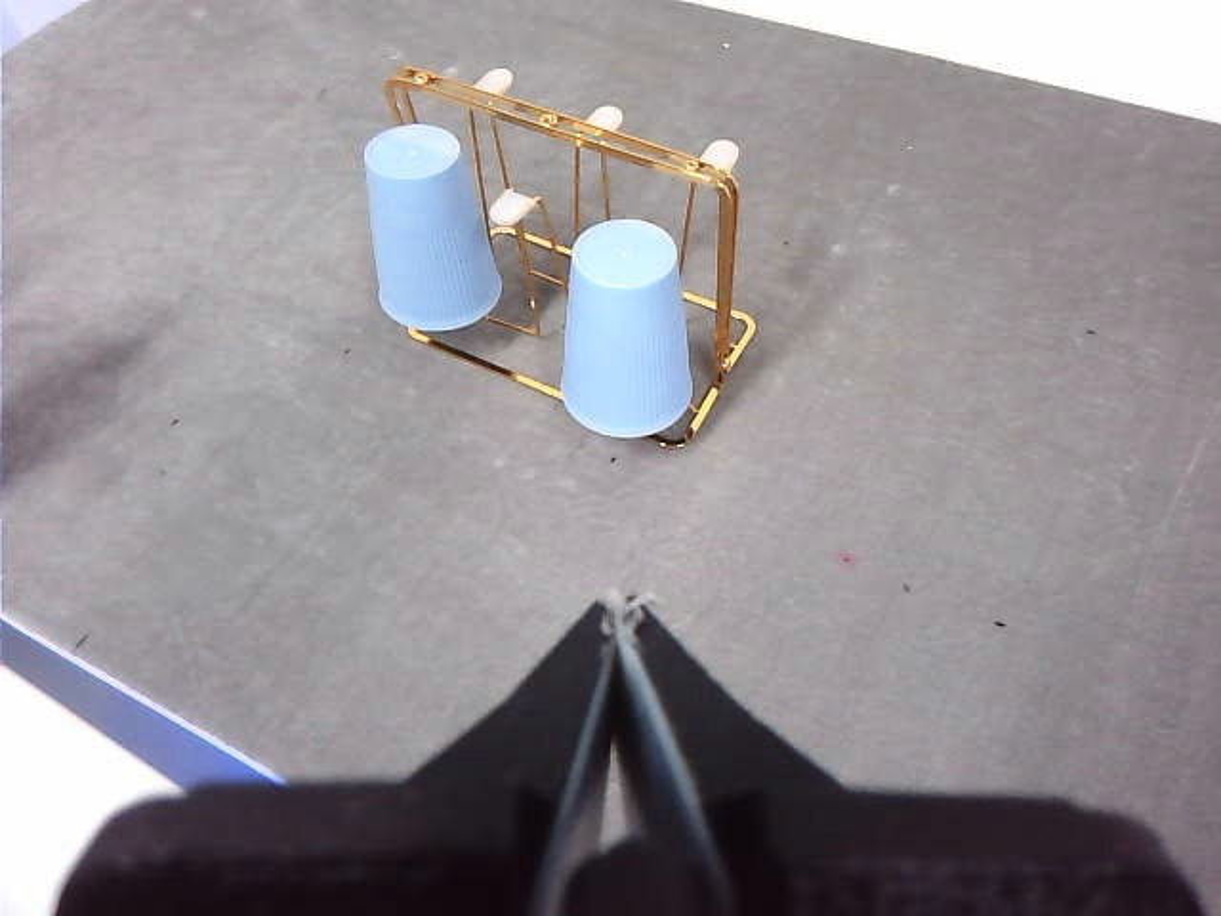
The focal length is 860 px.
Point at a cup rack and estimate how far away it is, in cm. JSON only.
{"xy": [489, 105], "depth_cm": 48.6}
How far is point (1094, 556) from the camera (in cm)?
50.6
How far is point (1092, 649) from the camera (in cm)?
47.5
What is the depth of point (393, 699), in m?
0.471
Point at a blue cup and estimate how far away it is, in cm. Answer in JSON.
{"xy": [439, 281], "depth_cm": 52.1}
